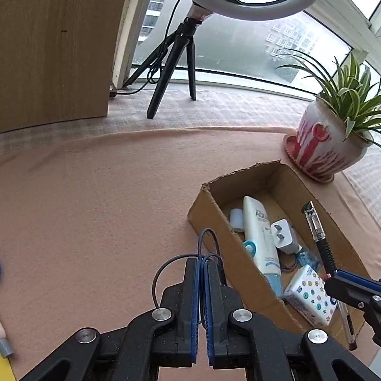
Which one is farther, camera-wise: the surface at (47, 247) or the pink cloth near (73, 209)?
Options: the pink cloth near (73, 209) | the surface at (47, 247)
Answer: the pink cloth near (73, 209)
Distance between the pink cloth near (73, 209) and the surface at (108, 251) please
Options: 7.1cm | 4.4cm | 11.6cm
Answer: 7.1cm
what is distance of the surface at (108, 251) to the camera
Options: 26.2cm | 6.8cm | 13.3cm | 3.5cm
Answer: 26.2cm
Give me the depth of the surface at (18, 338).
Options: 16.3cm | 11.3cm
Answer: 16.3cm
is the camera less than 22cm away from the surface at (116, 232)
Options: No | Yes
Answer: No
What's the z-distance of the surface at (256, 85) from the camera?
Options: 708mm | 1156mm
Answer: 708mm
